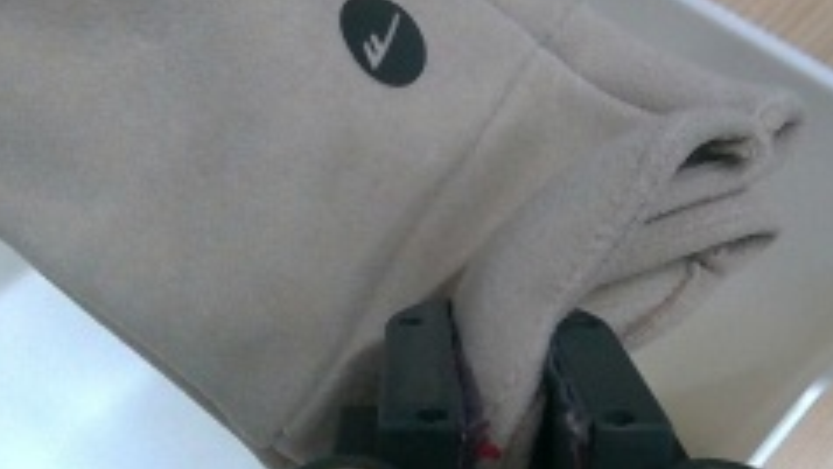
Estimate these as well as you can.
Question: distance from camera to the small round black label?
Answer: 5.5 inches.

Question: The small round black label: how wide?
Answer: 0.7 inches.

